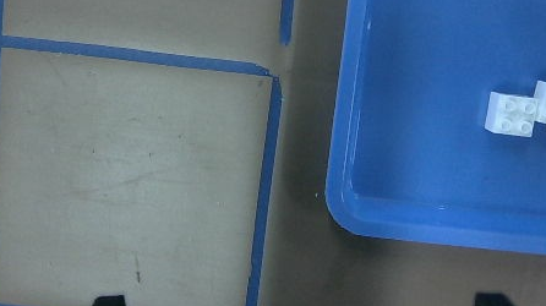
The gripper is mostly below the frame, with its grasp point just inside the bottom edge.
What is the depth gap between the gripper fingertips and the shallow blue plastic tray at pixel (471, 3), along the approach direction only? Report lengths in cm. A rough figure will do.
32 cm

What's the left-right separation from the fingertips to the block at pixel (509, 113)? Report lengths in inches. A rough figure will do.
Right by 8 in

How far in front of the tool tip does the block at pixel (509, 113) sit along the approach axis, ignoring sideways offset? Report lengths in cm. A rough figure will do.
30 cm

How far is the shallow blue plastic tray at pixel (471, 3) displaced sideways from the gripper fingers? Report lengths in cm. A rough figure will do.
Right by 16 cm

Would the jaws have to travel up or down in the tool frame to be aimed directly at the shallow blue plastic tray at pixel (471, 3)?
Up

